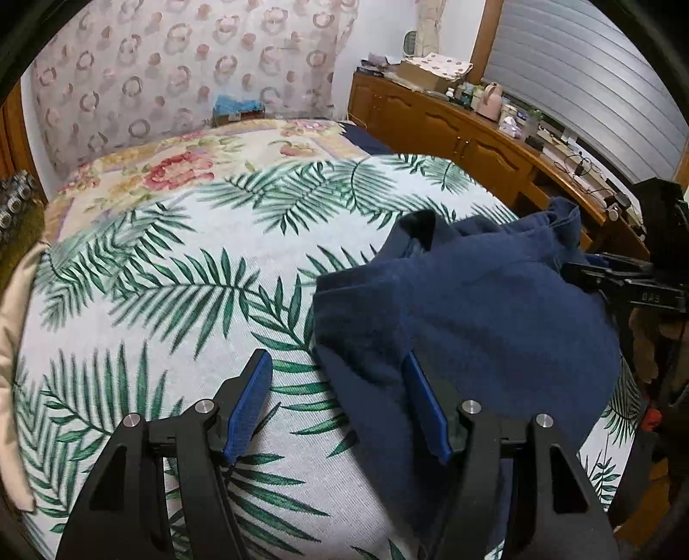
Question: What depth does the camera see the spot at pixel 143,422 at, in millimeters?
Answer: approximately 61 millimeters

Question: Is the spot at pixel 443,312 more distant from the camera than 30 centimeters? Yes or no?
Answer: no

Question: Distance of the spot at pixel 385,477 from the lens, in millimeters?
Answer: approximately 97 millimeters

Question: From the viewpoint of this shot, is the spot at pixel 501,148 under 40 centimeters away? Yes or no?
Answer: no

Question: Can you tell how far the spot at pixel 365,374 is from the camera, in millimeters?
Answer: approximately 119 millimeters

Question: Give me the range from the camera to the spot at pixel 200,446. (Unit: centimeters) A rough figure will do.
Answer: approximately 6 centimeters

